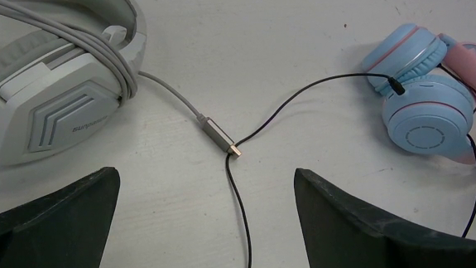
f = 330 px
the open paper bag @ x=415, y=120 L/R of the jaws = not found
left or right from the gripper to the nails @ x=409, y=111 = not found
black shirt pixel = not visible
pixel of the grey-white headphones = x=49, y=103
